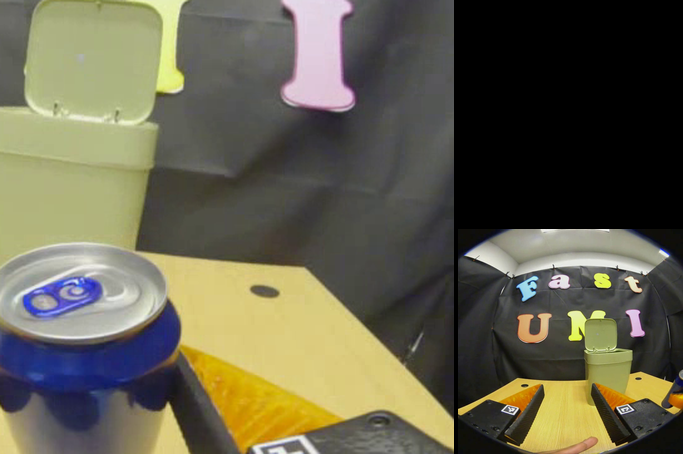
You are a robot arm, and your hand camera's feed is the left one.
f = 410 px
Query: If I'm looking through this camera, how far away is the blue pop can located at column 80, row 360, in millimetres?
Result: 92 mm
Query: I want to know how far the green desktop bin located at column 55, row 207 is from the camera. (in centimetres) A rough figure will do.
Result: 37 cm
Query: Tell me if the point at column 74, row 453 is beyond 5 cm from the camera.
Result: yes
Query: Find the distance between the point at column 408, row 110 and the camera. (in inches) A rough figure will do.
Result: 32 in
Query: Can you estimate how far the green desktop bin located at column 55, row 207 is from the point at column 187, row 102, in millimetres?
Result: 516 mm
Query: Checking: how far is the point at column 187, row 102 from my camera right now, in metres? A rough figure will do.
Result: 0.80 m
